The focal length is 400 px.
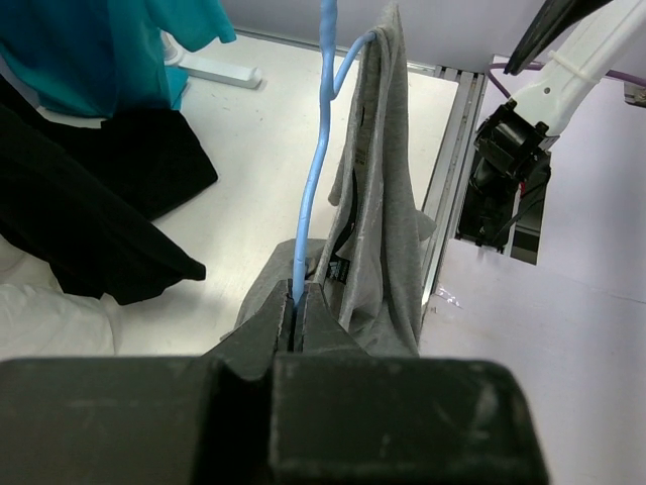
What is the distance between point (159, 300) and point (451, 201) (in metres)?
0.444

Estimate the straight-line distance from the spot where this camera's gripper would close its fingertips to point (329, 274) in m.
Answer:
0.069

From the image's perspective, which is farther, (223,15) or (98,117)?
(98,117)

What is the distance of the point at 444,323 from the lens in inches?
20.04

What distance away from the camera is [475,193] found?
58.7 centimetres

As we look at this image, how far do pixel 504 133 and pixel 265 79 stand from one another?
17.25 inches

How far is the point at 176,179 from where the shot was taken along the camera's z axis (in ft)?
1.957

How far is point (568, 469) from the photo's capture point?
0.435 m

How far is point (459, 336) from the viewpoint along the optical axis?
50.1cm

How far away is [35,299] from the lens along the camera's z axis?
39.0 cm

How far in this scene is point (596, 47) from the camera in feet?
1.305

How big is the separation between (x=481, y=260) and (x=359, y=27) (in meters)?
0.502

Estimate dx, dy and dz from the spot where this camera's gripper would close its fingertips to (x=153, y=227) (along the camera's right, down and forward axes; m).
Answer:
(-0.162, -0.036, 0.261)

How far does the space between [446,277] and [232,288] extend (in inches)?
11.51

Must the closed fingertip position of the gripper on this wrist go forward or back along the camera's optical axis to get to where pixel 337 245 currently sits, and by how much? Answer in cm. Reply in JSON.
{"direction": "forward", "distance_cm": 7.5}

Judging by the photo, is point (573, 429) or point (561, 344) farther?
point (561, 344)

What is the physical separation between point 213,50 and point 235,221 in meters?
0.393

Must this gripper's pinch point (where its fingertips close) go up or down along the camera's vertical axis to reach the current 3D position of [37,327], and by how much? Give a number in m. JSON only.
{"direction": "down", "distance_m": 0.065}

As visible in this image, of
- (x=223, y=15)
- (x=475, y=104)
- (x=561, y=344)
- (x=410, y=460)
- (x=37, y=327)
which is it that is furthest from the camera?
(x=475, y=104)

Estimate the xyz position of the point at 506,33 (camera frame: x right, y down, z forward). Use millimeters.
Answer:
(331, -368, 680)

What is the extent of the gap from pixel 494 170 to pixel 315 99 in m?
0.332

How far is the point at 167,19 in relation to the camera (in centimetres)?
45.7

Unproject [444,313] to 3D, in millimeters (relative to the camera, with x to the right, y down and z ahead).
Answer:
(168, 88, 515)

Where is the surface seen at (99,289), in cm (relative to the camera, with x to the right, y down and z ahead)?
(-26.5, 5.3, 48.2)

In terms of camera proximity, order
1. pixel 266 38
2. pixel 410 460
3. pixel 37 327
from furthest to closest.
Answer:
pixel 266 38 → pixel 37 327 → pixel 410 460

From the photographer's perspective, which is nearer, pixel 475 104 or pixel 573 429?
pixel 573 429

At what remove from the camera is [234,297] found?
0.539 metres
